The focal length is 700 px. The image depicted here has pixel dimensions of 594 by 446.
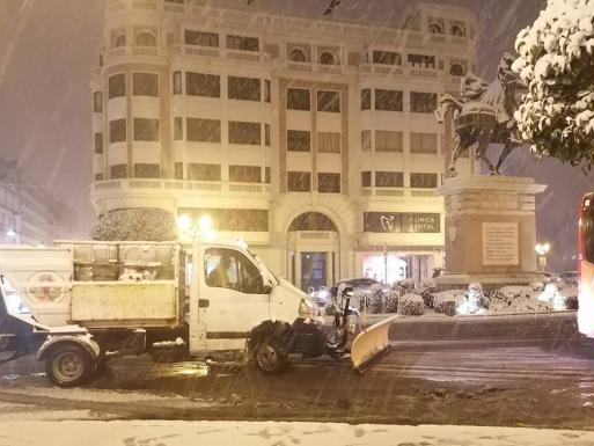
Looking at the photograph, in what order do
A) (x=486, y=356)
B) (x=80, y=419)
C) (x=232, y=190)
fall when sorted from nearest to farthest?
1. (x=80, y=419)
2. (x=486, y=356)
3. (x=232, y=190)

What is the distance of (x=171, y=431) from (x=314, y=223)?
4892 cm

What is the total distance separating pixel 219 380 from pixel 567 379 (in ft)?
18.9

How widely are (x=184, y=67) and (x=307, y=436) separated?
4639 centimetres

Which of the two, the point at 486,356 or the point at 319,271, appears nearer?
the point at 486,356

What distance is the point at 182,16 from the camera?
51518mm

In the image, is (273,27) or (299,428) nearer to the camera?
(299,428)

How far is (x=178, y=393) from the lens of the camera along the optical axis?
1076 cm

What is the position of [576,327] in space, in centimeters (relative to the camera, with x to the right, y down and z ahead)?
(725, 271, 1841)

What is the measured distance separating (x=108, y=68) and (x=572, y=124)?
161 feet

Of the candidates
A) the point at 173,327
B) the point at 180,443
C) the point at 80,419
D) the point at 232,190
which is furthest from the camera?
the point at 232,190

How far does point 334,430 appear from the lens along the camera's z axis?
293 inches

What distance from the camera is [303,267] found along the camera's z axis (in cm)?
5596

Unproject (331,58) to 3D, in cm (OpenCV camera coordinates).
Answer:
(279, -1324, 5671)

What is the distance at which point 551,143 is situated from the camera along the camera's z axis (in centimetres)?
670

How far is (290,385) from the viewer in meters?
11.3

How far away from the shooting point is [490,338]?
17.7 metres

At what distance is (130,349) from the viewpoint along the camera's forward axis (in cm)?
1169

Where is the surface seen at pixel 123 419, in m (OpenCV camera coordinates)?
(-2.17, 2.46, 8.75)

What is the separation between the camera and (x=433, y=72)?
57.4 m

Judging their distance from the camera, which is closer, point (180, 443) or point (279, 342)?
point (180, 443)

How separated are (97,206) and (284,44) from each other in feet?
62.6

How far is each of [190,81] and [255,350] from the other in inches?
1640
